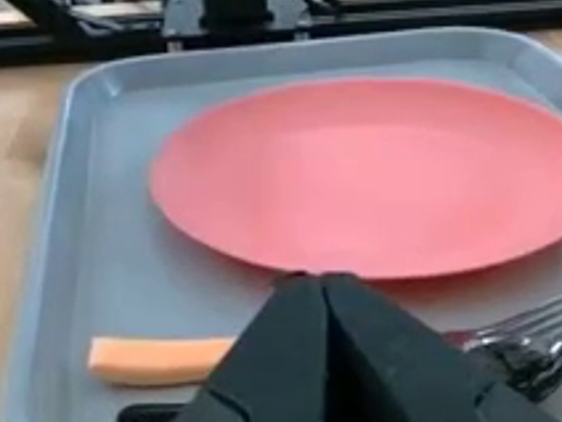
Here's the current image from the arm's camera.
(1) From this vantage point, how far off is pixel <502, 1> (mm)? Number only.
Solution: 796
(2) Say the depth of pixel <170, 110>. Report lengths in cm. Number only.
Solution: 62.4
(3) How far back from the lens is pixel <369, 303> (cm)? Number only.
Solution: 9.5
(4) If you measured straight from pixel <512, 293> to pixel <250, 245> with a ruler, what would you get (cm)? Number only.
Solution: 12.7
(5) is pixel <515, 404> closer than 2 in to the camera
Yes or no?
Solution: no
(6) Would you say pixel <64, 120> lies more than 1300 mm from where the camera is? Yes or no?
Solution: no
